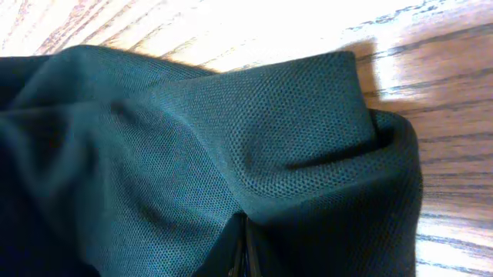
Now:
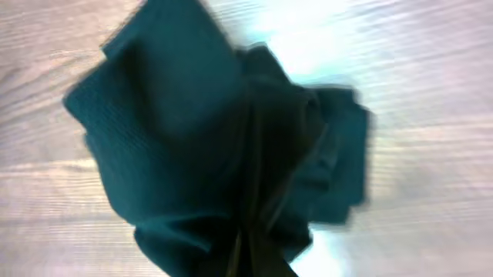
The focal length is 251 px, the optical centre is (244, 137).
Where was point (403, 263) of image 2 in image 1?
out of view
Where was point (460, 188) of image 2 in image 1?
out of view
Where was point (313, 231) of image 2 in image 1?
out of view
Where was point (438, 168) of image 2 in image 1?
out of view
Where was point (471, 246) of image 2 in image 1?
out of view
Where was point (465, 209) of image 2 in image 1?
out of view
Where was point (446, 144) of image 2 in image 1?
out of view
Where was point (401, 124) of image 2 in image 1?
out of view
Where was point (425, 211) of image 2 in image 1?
out of view
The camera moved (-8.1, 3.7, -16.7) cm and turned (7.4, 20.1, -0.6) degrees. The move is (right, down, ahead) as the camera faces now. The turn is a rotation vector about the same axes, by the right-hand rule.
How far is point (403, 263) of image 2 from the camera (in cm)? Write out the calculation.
Same point in image 1: out of view, so can't triangulate
Depth ~ 27.0 cm
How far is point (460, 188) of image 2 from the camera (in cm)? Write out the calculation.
Same point in image 1: out of view, so can't triangulate
Depth ~ 25.0 cm
